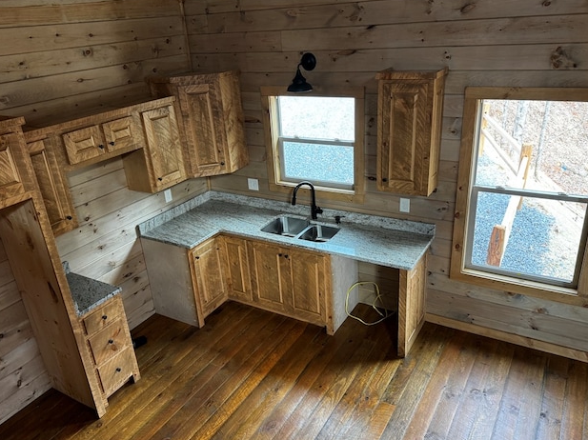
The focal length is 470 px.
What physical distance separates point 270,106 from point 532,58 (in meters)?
1.92

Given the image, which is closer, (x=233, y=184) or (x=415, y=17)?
(x=415, y=17)

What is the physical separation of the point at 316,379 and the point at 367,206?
1.36m

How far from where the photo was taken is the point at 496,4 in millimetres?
2798

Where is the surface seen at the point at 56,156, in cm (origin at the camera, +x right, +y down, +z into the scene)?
(-142, -38, 283)

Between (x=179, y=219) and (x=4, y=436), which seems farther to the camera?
(x=179, y=219)

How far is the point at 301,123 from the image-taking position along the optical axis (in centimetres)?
386

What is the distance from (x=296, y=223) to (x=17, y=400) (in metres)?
2.41

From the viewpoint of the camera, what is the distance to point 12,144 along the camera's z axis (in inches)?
93.1

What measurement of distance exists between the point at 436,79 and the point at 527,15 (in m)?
0.59

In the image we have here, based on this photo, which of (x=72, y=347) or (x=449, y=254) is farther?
(x=449, y=254)

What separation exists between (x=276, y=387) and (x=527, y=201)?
6.88 feet

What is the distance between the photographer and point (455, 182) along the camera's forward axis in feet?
10.8

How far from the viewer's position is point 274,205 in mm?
4187

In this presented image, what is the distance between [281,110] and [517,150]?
1.82m

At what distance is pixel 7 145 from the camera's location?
234cm

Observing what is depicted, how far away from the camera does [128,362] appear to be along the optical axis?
328 centimetres

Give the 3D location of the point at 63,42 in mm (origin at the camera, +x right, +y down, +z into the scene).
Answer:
(-1506, -1161, 3095)

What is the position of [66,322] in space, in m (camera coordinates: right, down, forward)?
(-1.39, 0.62, 2.88)

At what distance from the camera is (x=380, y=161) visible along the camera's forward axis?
3.26 metres

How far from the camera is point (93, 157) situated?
3044 millimetres

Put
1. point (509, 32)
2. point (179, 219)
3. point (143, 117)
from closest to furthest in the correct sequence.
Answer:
point (509, 32), point (143, 117), point (179, 219)

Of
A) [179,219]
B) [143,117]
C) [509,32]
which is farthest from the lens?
[179,219]
